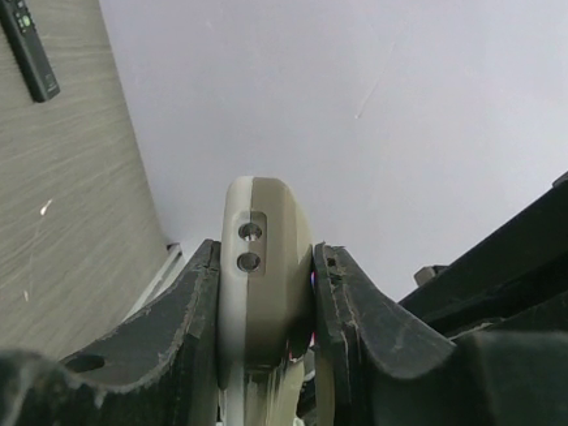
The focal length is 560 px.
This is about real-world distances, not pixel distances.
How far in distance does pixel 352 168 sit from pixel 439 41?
0.700 ft

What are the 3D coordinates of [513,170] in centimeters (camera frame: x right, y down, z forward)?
(33.1, -6.2, 80.3)

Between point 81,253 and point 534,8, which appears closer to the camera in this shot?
point 81,253

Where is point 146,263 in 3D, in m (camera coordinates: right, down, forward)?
(-0.176, 0.064, 0.726)

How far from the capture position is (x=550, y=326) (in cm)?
18.5

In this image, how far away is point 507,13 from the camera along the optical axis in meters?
0.745

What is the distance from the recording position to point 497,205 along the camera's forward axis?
817mm

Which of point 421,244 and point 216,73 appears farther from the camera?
point 421,244

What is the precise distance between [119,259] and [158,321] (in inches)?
22.73

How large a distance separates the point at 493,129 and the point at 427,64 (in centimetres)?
13.2

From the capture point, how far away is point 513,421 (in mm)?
34

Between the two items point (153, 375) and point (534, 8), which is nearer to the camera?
point (153, 375)

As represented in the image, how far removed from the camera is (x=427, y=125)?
2.592 ft

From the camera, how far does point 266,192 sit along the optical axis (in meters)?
0.132

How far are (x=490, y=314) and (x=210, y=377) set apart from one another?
0.418ft

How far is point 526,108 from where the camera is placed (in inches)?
30.67

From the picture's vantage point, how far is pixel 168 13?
2.491 feet
